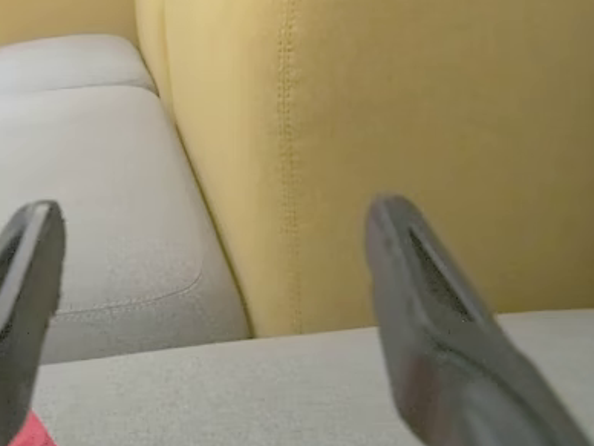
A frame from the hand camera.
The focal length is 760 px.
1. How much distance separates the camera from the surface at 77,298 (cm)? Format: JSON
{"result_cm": 65.9}
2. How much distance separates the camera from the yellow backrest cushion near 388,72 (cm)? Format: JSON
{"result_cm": 58.1}
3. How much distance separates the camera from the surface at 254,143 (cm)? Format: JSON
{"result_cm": 63.5}
